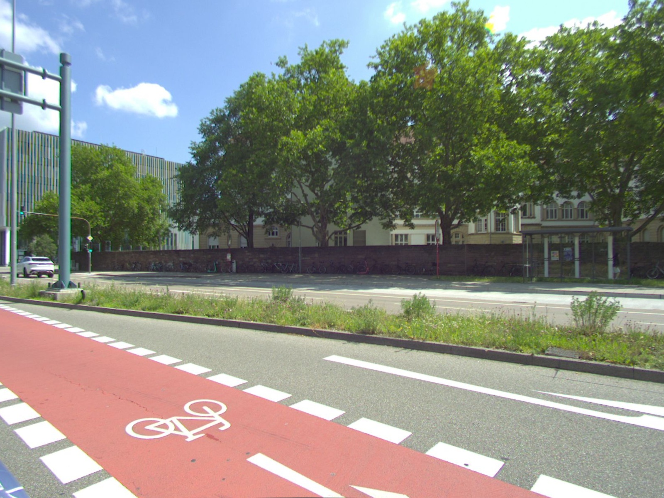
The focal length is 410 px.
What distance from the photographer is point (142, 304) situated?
10348mm

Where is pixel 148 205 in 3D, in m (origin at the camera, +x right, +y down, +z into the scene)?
(-24.23, -5.61, 53.37)

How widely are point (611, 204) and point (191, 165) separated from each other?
3282 centimetres

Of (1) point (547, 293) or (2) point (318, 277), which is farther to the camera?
(2) point (318, 277)

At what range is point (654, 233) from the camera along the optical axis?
51069 mm

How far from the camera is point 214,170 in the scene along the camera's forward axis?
34649 millimetres

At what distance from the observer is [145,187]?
53.6 meters

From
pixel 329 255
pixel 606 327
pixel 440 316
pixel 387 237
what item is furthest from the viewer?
pixel 387 237

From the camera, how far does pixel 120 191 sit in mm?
50003

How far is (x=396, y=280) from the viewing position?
85.3 feet

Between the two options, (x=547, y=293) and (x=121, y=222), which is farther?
(x=121, y=222)

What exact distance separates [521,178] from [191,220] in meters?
27.6

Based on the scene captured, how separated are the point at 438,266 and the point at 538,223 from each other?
40299mm

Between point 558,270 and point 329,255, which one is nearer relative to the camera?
point 558,270

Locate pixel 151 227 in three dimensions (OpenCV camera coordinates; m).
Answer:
(-24.24, -2.81, 54.33)

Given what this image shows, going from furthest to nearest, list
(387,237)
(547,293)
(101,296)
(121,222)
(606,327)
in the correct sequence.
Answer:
(121,222) → (387,237) → (547,293) → (101,296) → (606,327)

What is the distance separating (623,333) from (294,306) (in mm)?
5979

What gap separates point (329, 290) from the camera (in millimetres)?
21771

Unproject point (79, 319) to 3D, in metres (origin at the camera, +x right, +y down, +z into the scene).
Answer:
(-5.84, 1.58, 9.26)

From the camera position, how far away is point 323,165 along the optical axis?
26.6 metres

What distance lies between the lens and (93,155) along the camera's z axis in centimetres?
5083

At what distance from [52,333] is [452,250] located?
87.7 feet

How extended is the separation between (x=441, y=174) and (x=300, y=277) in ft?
39.7
